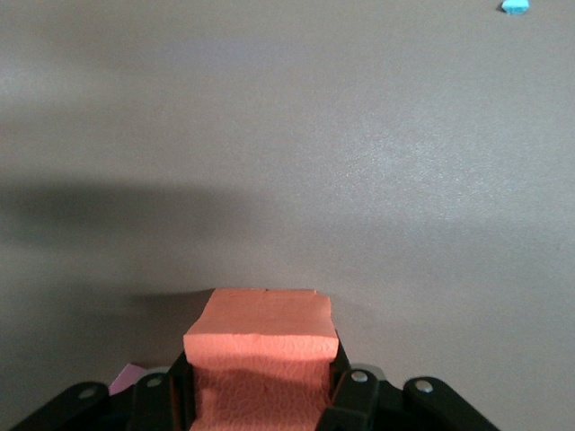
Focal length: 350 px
### What's the z-distance of the orange block located at <262, 346> from the camera, in m?
0.118

### For this photo, is the point at <84, 51> or the point at <237, 373> closer to the camera?
point at <237, 373>

### What's the depth to the point at <39, 50>, in m?
0.170

### Any idea how far the orange block located at <262, 346> is from the point at <84, 51>, in m?
0.166

### Tell me the distance from the viewpoint to the point at <270, 307>. (Unit: m)
0.152

